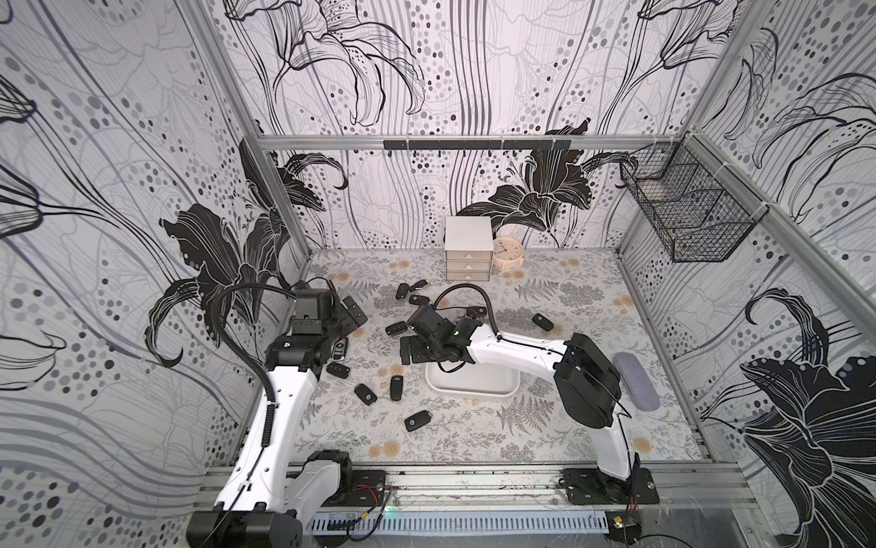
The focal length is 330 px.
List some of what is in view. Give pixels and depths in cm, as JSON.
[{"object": "black key front", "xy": [415, 421], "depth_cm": 83.2}, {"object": "black upright key", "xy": [396, 381], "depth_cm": 90.3}, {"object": "pink round alarm clock", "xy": [507, 250], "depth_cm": 119.6}, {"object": "white mini drawer cabinet", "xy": [469, 239], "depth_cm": 106.9}]
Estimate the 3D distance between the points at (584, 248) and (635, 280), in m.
0.208
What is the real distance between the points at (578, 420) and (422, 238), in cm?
85.4
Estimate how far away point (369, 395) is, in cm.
87.8
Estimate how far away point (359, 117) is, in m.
0.900
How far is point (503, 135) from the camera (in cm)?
93.9
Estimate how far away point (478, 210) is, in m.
1.145
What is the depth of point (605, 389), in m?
0.526
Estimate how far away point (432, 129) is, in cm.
92.9
